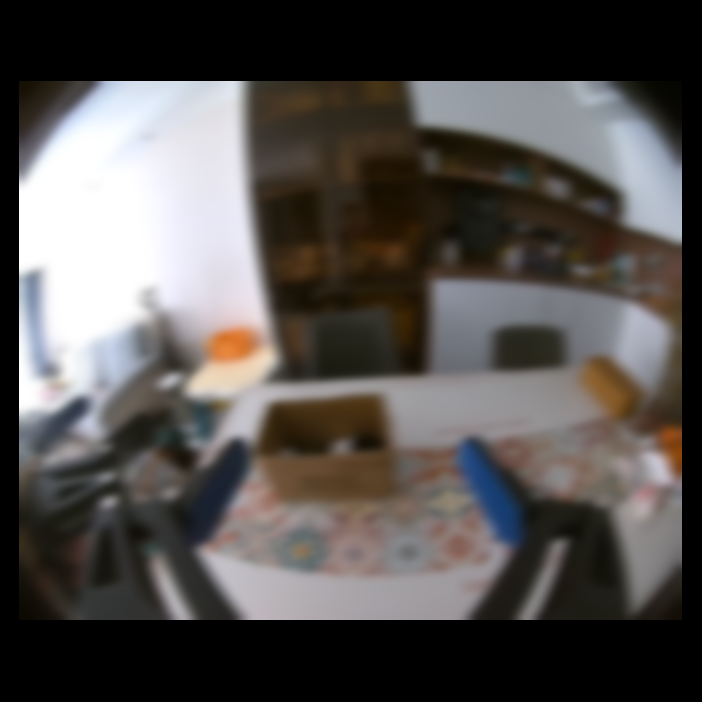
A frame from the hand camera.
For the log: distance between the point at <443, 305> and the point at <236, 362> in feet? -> Estimated: 4.3 feet.
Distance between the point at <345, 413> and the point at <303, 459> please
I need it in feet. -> About 0.5 feet, straight-line.
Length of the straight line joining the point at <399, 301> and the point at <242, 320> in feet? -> 3.6 feet or so.
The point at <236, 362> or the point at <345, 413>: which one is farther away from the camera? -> That's the point at <236, 362>.
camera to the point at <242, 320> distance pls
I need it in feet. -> Close to 5.6 feet.
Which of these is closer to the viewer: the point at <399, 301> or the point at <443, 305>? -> Closer: the point at <443, 305>
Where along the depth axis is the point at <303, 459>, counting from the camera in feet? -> About 1.2 feet from the camera.
